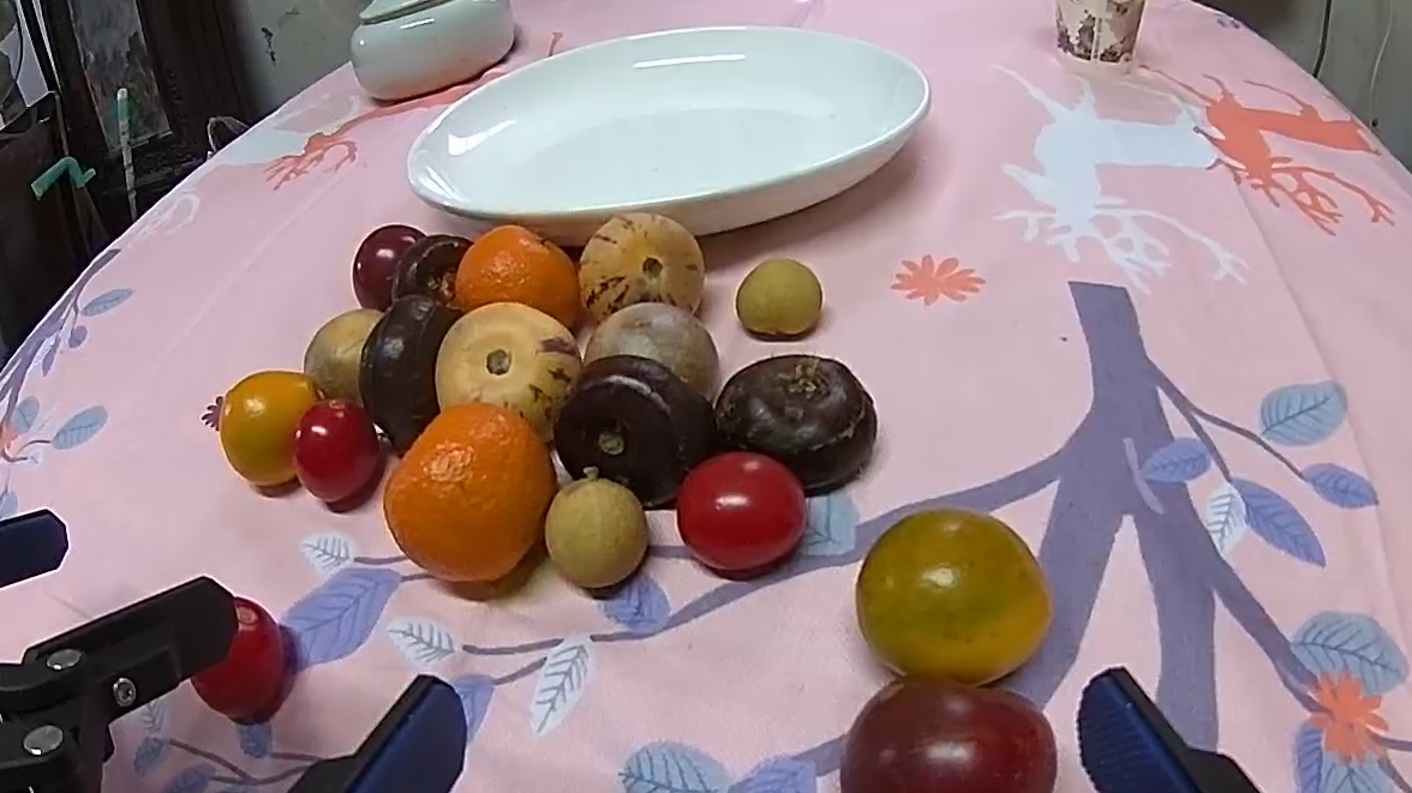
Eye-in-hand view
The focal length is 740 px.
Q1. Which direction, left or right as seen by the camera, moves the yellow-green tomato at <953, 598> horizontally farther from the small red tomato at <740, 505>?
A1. Right

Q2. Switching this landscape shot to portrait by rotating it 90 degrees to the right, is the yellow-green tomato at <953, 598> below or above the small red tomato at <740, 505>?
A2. Below

